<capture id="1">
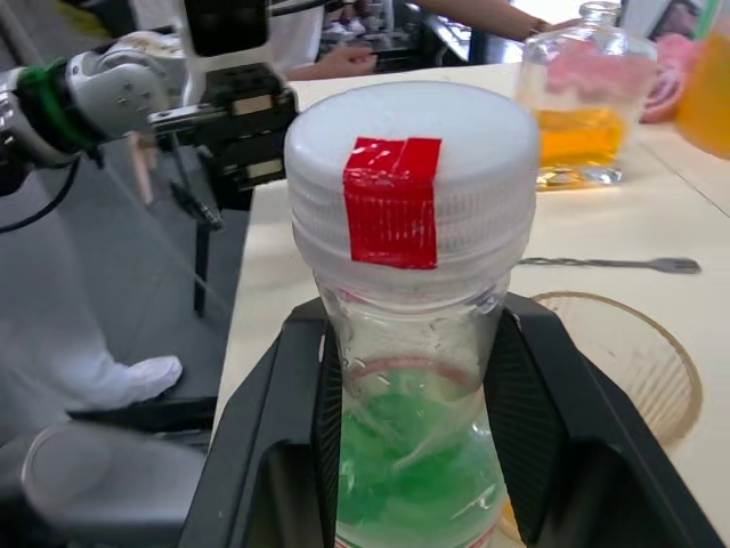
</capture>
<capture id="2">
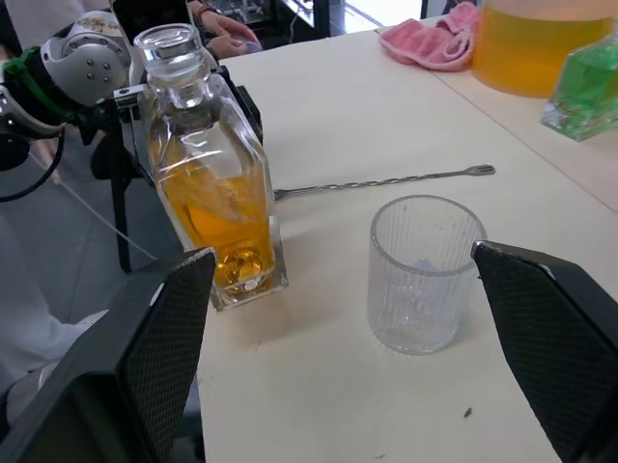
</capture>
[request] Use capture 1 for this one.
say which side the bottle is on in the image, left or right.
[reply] Right.
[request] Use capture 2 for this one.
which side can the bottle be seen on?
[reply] Left.
